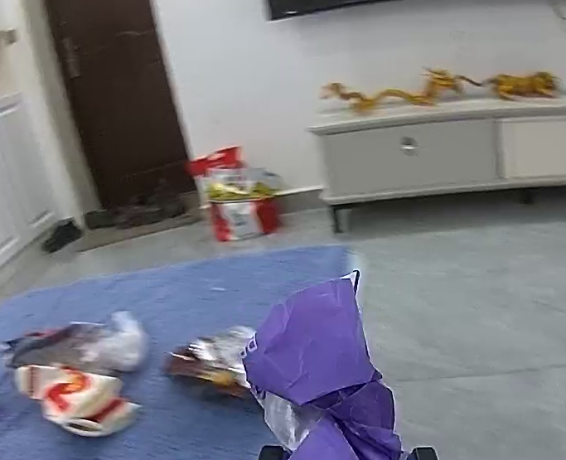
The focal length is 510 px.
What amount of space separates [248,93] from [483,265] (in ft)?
3.874

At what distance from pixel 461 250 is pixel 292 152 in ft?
2.855

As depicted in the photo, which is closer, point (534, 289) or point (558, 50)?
point (534, 289)

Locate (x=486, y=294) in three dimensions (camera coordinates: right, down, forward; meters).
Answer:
(0.544, 0.162, 1.284)

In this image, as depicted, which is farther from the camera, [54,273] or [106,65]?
[106,65]

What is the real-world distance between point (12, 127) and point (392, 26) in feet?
6.911

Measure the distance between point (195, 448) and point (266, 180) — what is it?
174.5 cm

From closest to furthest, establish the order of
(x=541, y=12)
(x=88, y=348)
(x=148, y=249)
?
(x=88, y=348)
(x=541, y=12)
(x=148, y=249)

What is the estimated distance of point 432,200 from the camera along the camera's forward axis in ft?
6.507

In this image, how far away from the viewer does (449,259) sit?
4.959 feet

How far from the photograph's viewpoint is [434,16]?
178.0 centimetres

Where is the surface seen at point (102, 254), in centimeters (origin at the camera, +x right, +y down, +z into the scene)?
(-89.6, 9.0, 242.8)

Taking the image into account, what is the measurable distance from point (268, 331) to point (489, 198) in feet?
6.447

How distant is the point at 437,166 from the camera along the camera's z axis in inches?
67.70

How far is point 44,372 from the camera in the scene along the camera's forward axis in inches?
16.47

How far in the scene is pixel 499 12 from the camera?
1714 mm

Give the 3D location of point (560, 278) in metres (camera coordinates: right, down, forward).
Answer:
(0.766, 0.112, 1.265)

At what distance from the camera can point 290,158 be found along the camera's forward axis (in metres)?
2.138

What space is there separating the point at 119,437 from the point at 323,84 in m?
1.804

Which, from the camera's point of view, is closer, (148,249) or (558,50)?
(558,50)

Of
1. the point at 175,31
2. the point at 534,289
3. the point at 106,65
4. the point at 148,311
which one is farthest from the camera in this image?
the point at 106,65

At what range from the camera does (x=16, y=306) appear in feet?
2.264

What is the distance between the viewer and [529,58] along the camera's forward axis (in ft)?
5.742
